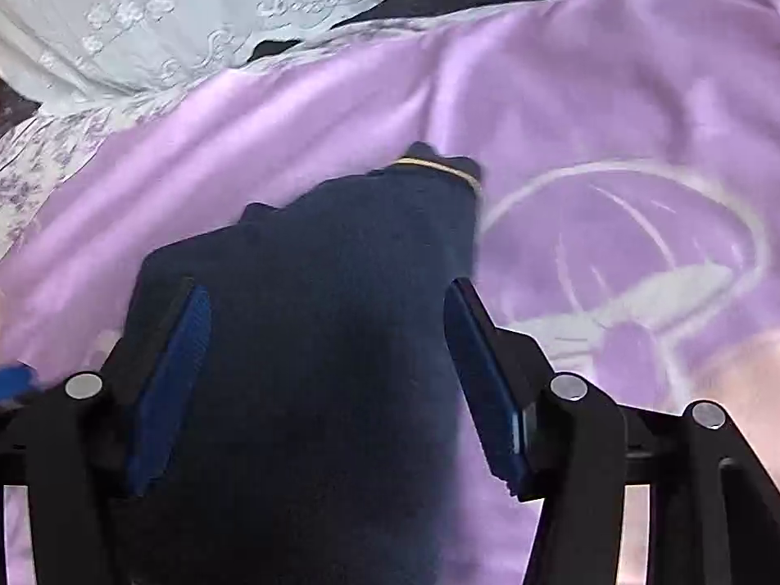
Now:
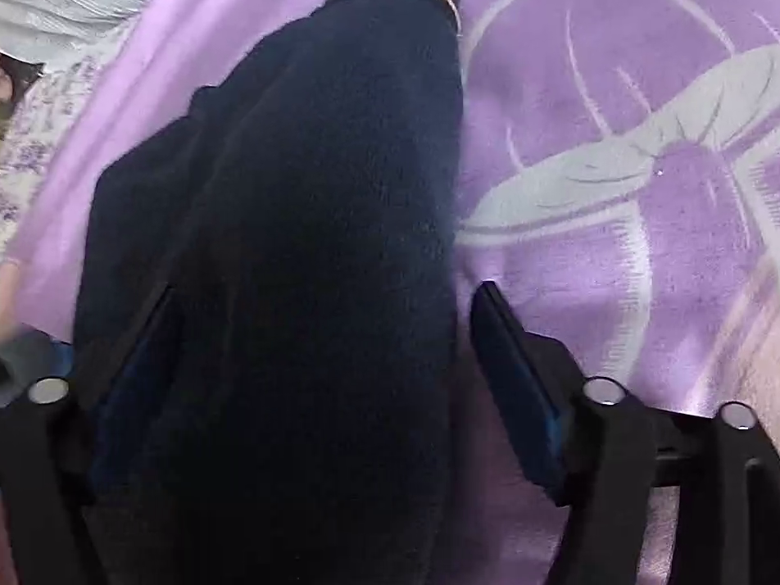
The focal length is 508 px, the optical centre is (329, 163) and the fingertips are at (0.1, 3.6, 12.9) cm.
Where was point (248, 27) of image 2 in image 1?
[287, 157]
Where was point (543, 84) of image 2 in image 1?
[537, 264]
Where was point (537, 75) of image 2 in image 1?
[533, 256]
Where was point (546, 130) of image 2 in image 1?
[534, 298]
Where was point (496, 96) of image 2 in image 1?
[500, 266]
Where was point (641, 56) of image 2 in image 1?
[609, 256]
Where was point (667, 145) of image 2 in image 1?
[617, 322]
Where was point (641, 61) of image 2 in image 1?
[609, 260]
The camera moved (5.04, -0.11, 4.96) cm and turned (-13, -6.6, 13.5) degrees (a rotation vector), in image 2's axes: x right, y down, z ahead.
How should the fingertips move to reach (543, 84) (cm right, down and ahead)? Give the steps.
In image 1: (537, 264)
Lens distortion: too large to triangulate
Depth by eye ≈ 14.6 cm
Right of the camera ≈ 6.6 cm
Down from the camera ≈ -2.4 cm
From the fingertips = (right, down, depth) - fingertips = (6.6, -2.4, 14.6) - (0.1, 3.6, 12.9) = (6.5, -6.0, 1.7) cm
Between the fingers? no
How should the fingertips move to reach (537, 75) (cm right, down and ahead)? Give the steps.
In image 1: (533, 256)
Lens distortion: too large to triangulate
Depth by eye ≈ 14.9 cm
Right of the camera ≈ 6.6 cm
Down from the camera ≈ -2.8 cm
From the fingertips = (right, down, depth) - fingertips = (6.6, -2.8, 14.9) - (0.1, 3.6, 12.9) = (6.5, -6.4, 2.0) cm
Between the fingers? no
